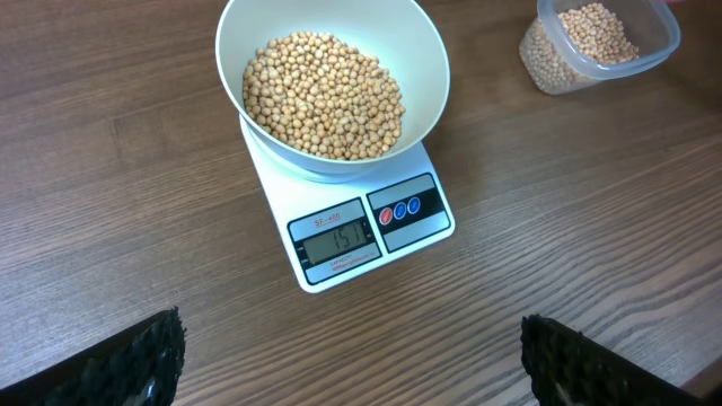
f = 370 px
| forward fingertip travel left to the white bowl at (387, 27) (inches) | 10.9 |
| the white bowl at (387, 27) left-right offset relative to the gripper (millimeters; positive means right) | 21 |
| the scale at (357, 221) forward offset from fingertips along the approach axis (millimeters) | 206 |
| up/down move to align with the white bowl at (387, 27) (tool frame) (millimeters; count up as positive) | 70 |
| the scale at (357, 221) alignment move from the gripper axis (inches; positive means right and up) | -0.2, -3.2 |
